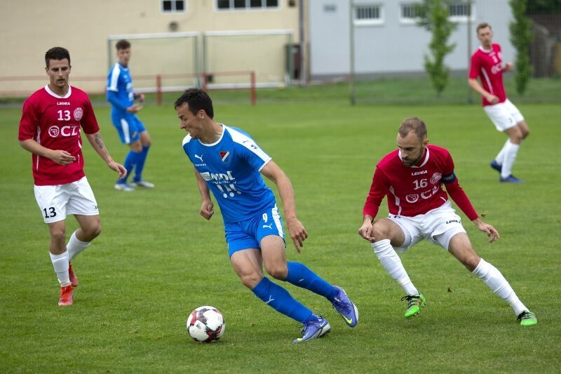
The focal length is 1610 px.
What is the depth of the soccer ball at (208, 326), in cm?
1178.9
